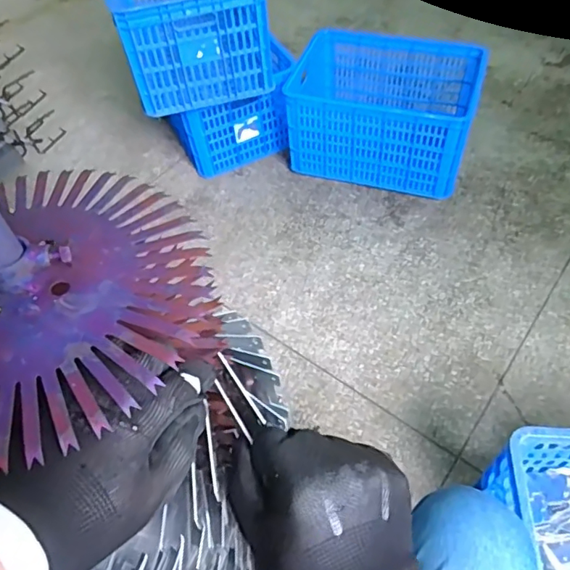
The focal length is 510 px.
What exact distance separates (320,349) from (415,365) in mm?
203

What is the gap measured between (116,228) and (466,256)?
3.207 feet

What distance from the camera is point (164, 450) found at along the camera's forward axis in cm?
31.3

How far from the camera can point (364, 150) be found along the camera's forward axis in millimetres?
1228

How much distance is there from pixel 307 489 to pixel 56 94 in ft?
4.817

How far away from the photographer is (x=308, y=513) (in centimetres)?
28.4

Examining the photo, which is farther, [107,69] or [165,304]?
[107,69]

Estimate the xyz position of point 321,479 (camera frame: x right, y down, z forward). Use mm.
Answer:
(21, 111, 290)

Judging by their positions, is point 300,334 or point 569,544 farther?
point 300,334

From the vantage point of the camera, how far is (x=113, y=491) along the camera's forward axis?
0.282 metres

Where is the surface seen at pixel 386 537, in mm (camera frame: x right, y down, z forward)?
(59, 146, 293)

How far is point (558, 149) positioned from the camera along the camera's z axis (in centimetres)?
127.9

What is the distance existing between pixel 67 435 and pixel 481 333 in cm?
95.8

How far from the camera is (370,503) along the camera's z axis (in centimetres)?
29.6

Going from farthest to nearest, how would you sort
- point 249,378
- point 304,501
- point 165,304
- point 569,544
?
point 569,544, point 249,378, point 165,304, point 304,501

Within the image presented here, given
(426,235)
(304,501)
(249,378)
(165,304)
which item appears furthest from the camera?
(426,235)

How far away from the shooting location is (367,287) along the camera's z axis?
1.167m

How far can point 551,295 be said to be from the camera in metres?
1.092

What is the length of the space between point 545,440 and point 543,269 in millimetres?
506

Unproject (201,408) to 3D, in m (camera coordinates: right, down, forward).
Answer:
(-0.057, 0.085, 0.349)

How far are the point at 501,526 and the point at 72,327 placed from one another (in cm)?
44.7

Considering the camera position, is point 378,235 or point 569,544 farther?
point 378,235

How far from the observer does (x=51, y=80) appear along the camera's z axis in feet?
4.733
